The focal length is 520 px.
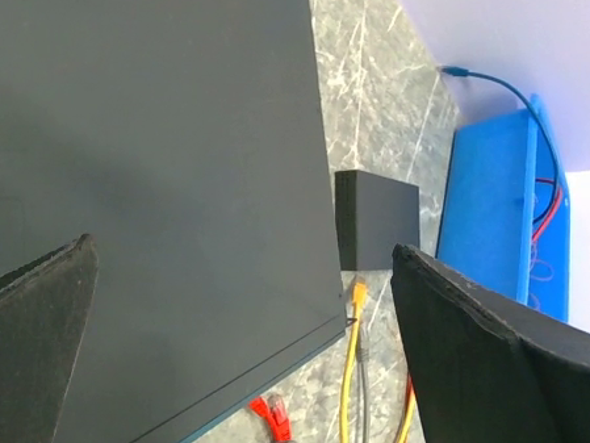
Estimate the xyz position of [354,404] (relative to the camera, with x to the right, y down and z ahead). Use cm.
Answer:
(6.0, 18.5, 53.9)

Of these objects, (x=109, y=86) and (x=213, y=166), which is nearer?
(x=109, y=86)

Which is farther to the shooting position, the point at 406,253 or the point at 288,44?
the point at 288,44

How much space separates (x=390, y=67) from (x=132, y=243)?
479 mm

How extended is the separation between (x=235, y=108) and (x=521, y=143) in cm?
53.6

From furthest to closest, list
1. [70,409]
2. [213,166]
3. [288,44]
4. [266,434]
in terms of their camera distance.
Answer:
[266,434], [288,44], [213,166], [70,409]

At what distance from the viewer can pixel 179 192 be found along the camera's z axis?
0.293m

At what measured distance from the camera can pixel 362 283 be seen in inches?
21.43

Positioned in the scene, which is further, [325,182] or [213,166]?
[325,182]

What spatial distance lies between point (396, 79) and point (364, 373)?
1.190ft

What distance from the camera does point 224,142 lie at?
1.067 ft

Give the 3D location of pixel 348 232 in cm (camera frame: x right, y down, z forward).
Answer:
(5.2, 1.0, 50.9)

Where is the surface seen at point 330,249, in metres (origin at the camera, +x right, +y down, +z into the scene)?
(0.029, 0.022, 0.427)

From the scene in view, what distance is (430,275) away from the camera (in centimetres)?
12.1

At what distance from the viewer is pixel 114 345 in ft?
0.840

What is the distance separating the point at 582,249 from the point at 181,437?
853 millimetres

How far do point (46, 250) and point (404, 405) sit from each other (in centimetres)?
52.1

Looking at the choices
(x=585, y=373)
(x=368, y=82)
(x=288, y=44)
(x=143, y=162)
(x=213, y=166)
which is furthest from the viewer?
(x=368, y=82)

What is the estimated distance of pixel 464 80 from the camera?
0.805 m

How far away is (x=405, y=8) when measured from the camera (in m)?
0.691

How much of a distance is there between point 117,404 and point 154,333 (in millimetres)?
39

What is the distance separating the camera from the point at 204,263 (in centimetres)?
30.9

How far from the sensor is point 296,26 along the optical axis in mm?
395
